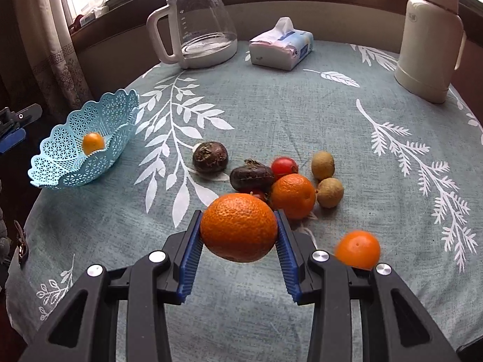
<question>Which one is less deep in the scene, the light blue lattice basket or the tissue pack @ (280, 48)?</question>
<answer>Should be the light blue lattice basket.</answer>
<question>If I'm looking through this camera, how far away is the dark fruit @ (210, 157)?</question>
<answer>I'd estimate 22.8 cm.</answer>
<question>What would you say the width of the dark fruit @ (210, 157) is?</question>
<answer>Roughly 3.9 cm.</answer>
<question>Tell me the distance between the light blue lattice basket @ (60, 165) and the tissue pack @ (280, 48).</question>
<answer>Straight line: 43.3 cm.</answer>
